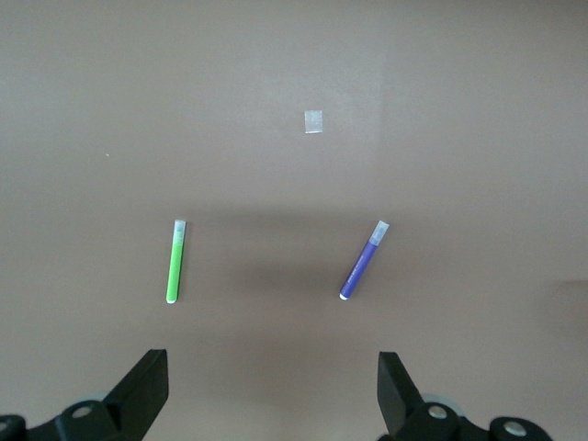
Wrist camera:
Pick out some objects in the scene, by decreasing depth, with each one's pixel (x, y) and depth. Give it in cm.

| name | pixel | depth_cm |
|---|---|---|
| green marker | [179, 229] | 54.7 |
| blue marker | [367, 254] | 53.9 |
| clear tape piece | [312, 118] | 50.4 |

